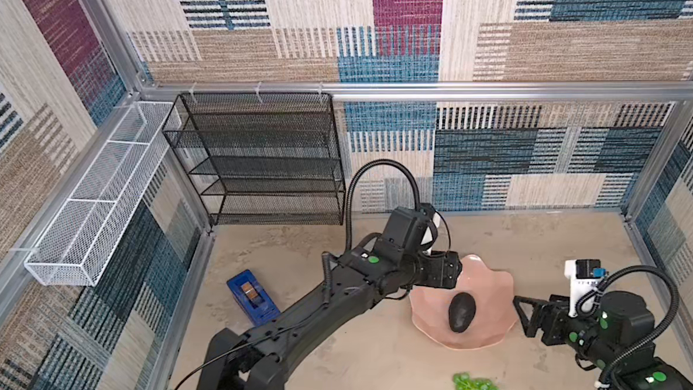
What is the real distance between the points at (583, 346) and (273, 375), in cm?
45.9
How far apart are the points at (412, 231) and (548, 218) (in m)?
0.677
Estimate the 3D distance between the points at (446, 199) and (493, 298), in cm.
34.7
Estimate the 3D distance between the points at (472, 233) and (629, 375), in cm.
66.0
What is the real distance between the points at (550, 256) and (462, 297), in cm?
30.2
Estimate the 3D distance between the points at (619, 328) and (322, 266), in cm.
40.7
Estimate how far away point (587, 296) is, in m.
0.684
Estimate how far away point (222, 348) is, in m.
0.485
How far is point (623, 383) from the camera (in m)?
0.590
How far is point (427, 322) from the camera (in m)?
0.989
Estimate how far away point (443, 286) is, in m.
0.777
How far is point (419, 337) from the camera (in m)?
0.941
